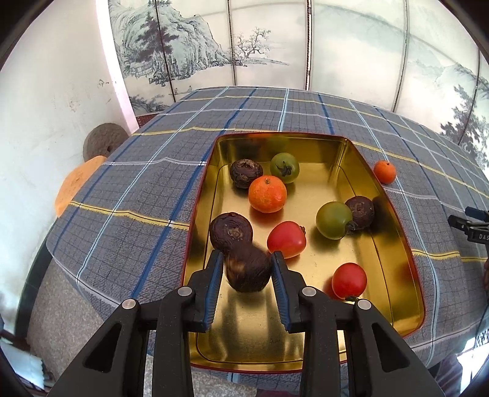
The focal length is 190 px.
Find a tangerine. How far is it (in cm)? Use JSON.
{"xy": [267, 194], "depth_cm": 18.1}
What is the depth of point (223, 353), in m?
0.114
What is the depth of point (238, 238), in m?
0.158
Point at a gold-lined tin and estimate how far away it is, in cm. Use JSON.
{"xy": [395, 221], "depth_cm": 12.9}
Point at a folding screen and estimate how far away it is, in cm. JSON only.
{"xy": [275, 46], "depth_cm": 69.0}
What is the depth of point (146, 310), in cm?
6.7
